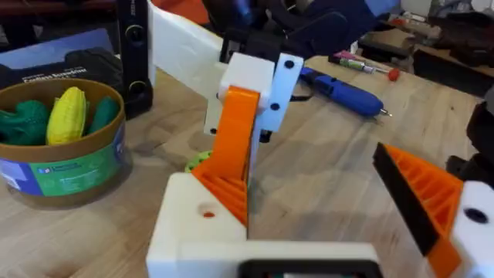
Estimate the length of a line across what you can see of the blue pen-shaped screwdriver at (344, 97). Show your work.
Real size ≈ 4.5 cm
Opposite edges: (341, 104), (350, 85)
Apparent size = sqrt((350 - 341)^2 + (104 - 85)^2) = 21 px
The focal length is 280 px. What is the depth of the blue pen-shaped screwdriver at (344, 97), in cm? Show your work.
Depth = focal length * real size / apparent size = 280 * 4.5 / 21 = 60.0 cm
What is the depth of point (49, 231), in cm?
29.5
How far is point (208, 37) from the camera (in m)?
0.248
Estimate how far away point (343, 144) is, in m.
0.498
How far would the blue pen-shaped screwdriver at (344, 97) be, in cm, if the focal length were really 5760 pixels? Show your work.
Depth = focal length * real size / apparent size = 5760 * 4.5 / 21 = 1234.3 cm
